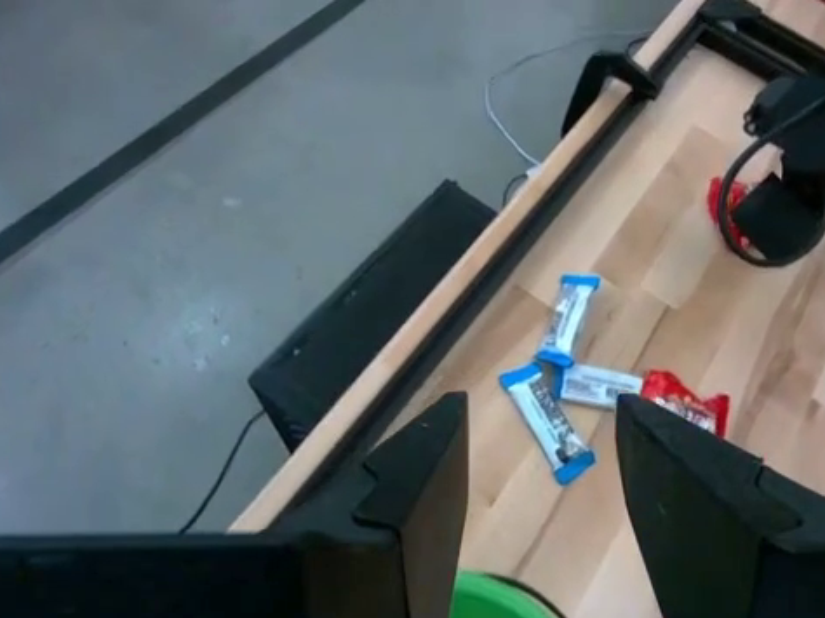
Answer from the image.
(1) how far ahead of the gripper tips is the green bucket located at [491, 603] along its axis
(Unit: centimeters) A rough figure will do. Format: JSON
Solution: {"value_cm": 11}
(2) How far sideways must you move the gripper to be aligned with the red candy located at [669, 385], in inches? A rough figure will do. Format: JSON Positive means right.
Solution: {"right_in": 5}
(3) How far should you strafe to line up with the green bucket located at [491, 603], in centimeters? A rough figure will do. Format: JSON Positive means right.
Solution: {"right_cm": -1}
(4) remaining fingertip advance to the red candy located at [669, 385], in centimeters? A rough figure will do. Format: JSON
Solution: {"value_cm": 31}
